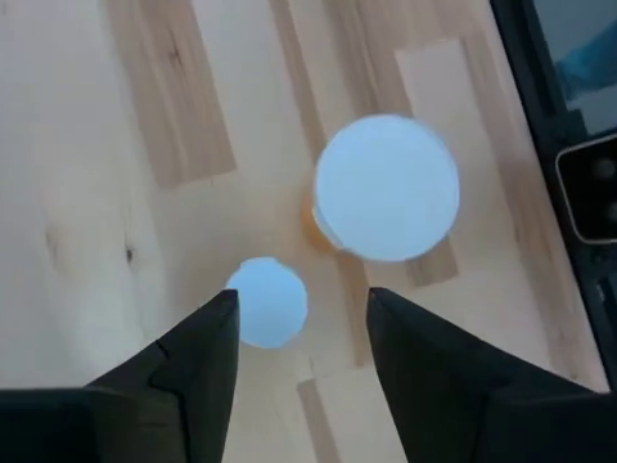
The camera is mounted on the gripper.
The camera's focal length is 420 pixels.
Q: What lateral offset separates the white cap at (x=384, y=211) from the gripper's fingertips?
A: right 26 millimeters
Q: depth of the white cap at (x=384, y=211)
A: approx. 125 millimeters
Q: Vertically, in the tool's frame, how far is it from the tool tip's line to the white cap at (x=384, y=211)?
A: up 19 millimeters
